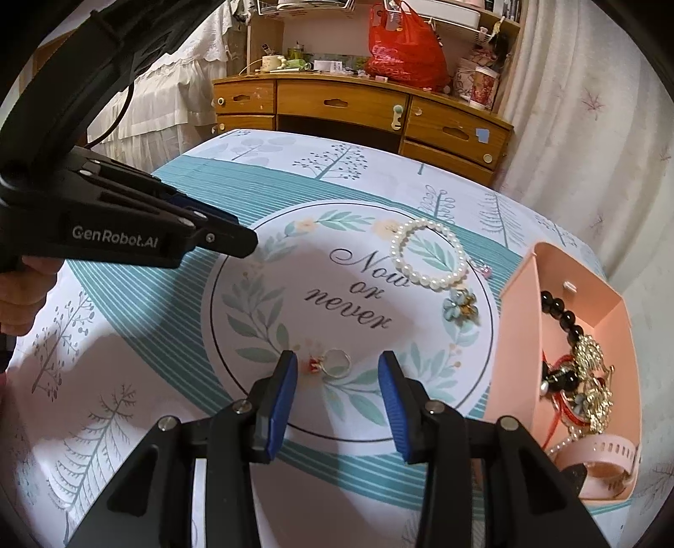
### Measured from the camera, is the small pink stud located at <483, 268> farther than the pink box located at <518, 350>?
yes

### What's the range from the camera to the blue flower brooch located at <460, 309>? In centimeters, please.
15.4cm

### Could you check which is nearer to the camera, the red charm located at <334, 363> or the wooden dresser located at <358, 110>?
the red charm

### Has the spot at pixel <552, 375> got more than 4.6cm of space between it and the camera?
yes

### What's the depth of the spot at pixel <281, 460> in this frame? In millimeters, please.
100mm

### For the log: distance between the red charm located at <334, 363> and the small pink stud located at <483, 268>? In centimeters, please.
15.1cm

